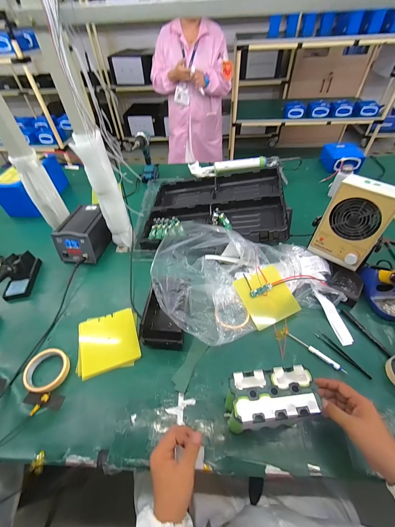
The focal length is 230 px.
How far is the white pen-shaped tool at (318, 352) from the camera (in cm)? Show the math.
Edge pixels: (287, 332), (346, 373)
Physical span parallel to the image plane ≈ 17.1 cm
Span in pixels = √((346 − 287)² + (373 − 332)²) = 72 px
Distance = focal length × physical span ÷ span in pixels = 230 × 17.1 ÷ 72 = 54.6 cm
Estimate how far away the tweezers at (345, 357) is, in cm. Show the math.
Edge pixels: (317, 333), (372, 377)
Physical span parallel to the image plane ≈ 16.5 cm
Span in pixels = √((372 − 317)² + (377 − 333)²) = 70 px
Distance = focal length × physical span ÷ span in pixels = 230 × 16.5 ÷ 70 = 54.2 cm
